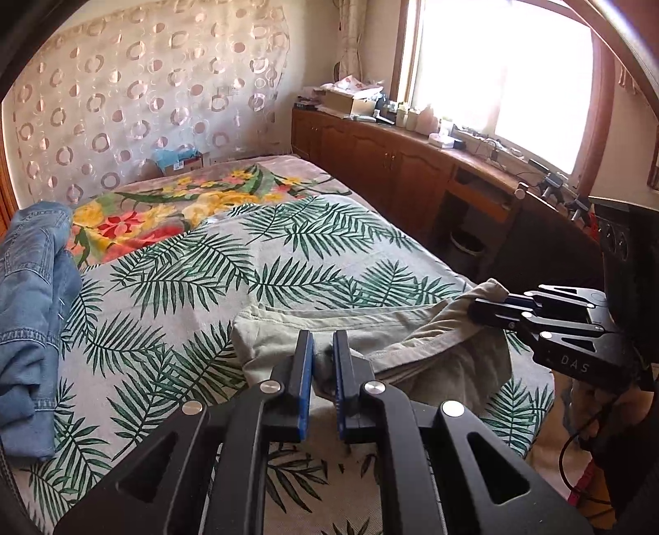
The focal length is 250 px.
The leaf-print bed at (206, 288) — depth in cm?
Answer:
25.1
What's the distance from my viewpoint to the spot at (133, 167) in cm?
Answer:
133.5
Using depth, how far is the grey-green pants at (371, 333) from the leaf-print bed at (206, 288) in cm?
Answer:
17.3
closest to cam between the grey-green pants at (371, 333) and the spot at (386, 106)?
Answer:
grey-green pants at (371, 333)
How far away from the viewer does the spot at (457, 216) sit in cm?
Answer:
133.8
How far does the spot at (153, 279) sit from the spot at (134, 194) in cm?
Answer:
102.5
